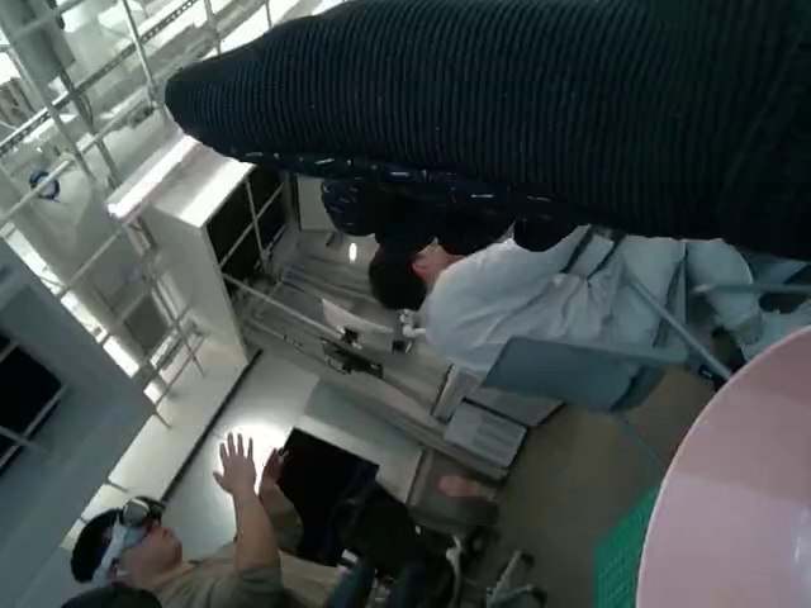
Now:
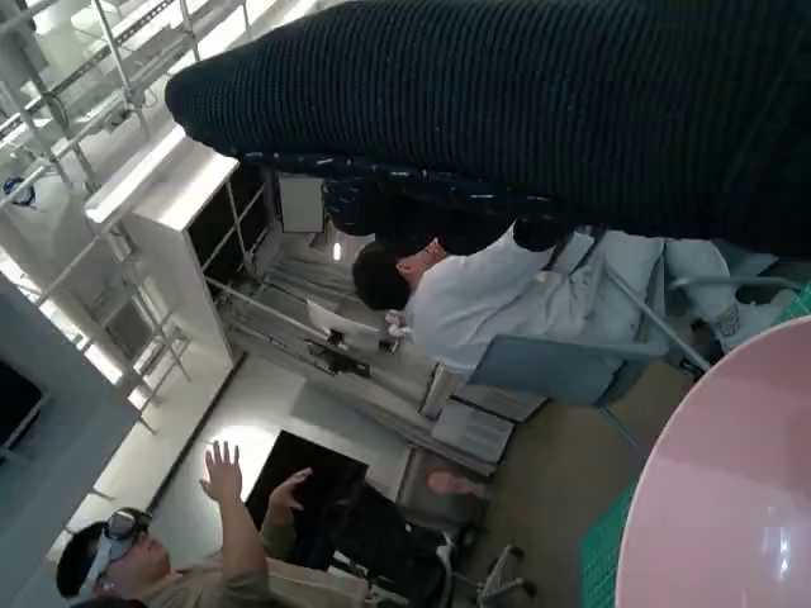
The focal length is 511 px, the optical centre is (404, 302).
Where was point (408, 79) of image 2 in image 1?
moved
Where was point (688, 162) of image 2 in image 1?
on the gripper
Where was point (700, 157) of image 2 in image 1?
on the gripper
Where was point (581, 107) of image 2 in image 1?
on the gripper
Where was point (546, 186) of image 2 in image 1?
on the gripper
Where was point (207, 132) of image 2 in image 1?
on the gripper
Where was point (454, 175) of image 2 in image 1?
on the gripper
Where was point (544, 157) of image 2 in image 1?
on the gripper
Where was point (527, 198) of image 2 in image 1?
on the gripper
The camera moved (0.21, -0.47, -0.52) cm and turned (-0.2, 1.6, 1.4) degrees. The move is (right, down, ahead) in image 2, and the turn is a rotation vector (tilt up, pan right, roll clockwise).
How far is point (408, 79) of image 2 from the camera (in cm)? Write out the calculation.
Match in image 1: it moved, so can't triangulate
Depth: about 7.6 cm
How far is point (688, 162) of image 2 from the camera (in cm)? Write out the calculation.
Match in image 1: it moves with the camera, so can't triangulate
Depth: about 6.5 cm
